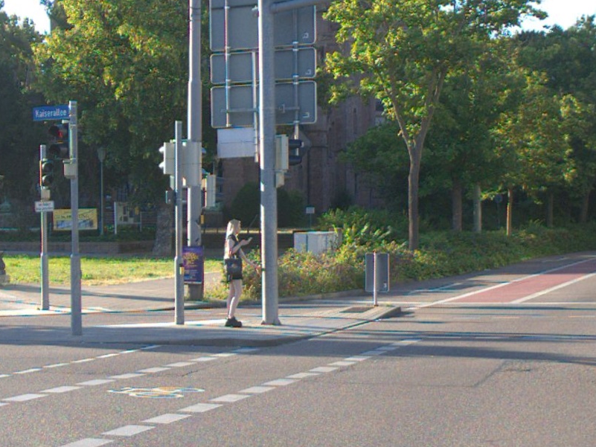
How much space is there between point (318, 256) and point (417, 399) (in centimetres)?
2459

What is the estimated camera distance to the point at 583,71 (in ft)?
236

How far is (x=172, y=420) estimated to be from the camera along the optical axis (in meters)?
9.85

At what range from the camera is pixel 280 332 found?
19.4m

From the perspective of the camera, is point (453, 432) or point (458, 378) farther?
point (458, 378)

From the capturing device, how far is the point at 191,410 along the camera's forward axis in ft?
33.9

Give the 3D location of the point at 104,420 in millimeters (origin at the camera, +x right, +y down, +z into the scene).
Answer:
(-1601, 1552, 9864)

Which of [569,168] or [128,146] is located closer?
[128,146]

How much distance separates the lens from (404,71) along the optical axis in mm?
45884

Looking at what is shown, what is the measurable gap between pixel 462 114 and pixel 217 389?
38388mm

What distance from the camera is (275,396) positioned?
1134 centimetres

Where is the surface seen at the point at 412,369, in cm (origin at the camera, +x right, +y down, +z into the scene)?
(131, 159, 1383)

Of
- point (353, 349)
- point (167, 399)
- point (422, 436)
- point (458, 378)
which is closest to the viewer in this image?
point (422, 436)

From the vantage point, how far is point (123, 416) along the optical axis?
10.1m

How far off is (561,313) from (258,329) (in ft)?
20.9

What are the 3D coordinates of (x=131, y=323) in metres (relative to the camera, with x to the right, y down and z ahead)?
(-3.05, 1.75, 21.92)

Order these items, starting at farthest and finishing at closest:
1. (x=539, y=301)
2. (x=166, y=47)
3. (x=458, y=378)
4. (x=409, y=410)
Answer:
(x=166, y=47) > (x=539, y=301) > (x=458, y=378) > (x=409, y=410)

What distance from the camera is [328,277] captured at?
105 feet

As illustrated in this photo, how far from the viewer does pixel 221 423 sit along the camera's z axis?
31.6 ft

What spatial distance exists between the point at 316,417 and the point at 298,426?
352 millimetres

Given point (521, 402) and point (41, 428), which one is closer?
point (41, 428)

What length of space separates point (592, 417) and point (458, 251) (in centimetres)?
3651

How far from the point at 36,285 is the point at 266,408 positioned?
23.1 m
